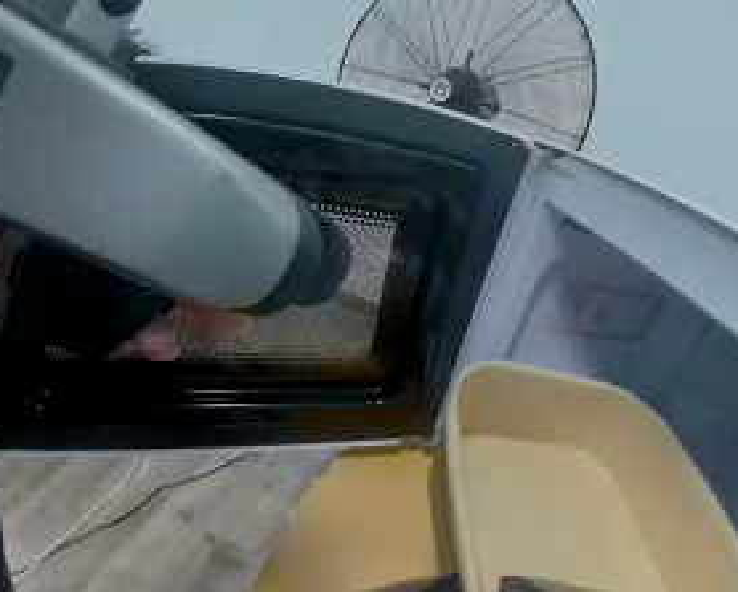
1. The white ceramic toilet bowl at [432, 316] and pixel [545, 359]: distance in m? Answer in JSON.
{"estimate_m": null}
